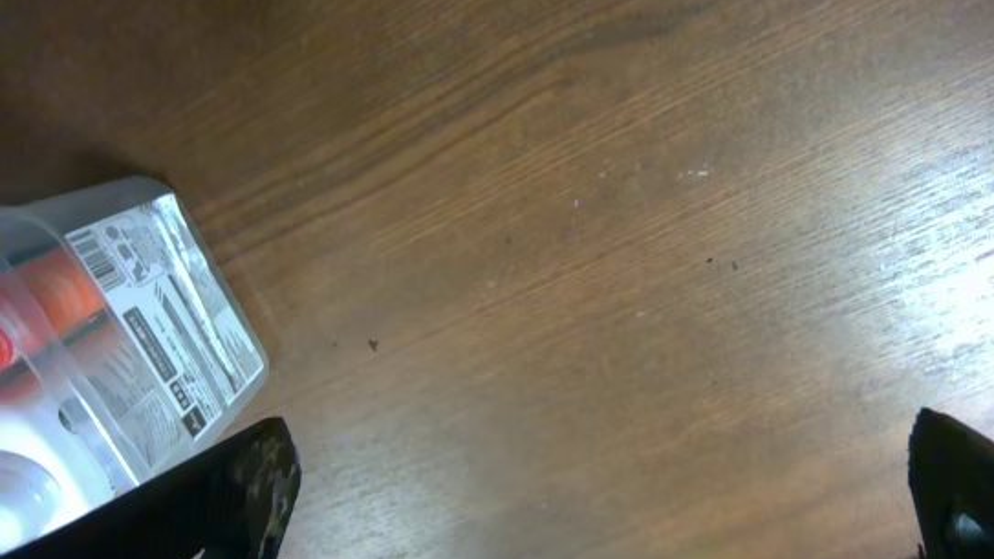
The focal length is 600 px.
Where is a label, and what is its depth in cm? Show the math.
Position in the image: (196, 352)
Endpoints: (96, 225), (208, 424)
Span in the image = √((208 - 96)² + (424 - 225)²) = 228 px
Real span ≈ 8.6 cm
Distance = focal length · real span / span in the image = 600 · 8.6 / 228 = 22.6 cm
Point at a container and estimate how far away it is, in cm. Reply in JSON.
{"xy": [132, 354], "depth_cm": 20.8}
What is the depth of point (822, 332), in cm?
27.9
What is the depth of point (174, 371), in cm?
22.2
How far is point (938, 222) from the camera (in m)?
0.259
